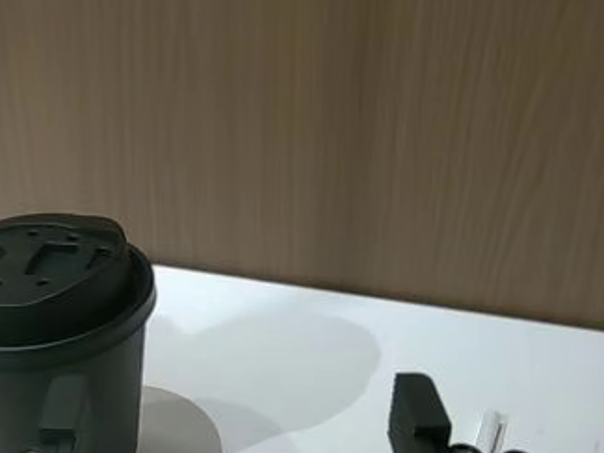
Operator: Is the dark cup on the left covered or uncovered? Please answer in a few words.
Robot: Covered with a lid
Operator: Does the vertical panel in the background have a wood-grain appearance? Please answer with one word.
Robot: Yes
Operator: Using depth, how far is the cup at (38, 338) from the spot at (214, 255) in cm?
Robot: I get 23.6 cm.
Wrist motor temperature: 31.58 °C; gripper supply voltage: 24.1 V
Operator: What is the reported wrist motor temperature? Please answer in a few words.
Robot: 31.58 °C
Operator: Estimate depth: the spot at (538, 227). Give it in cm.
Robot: The camera is 41.7 cm from the spot at (538, 227).
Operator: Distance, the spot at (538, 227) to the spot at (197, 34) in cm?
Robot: It comes to 21.3 cm.
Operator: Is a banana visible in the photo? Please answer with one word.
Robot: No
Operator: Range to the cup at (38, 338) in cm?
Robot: That's 23.2 cm.
